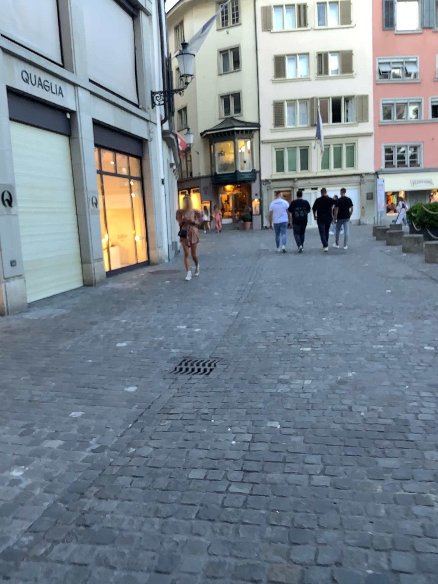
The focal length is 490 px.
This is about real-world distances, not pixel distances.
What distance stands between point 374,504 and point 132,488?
3.62 feet

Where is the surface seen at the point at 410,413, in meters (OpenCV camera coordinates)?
(1.16, 0.77, 2.94)

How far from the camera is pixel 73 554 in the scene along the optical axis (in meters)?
1.89

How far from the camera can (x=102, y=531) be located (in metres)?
2.02

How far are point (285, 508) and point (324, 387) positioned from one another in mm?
1493

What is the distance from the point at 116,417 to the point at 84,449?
1.43 ft

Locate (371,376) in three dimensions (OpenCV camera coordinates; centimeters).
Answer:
(115, 68, 364)

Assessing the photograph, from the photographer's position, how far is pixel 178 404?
11.1ft

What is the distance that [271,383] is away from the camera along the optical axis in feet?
12.0

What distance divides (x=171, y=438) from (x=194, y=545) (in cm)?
99

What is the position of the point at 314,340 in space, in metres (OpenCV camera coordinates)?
(0.95, 0.53, 4.78)

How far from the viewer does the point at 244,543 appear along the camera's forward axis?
1869mm

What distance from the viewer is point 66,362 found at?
14.4ft

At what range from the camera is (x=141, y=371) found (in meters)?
4.12

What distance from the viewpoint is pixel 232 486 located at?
2.27 meters

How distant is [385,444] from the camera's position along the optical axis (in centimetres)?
256

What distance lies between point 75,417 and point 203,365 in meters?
1.32
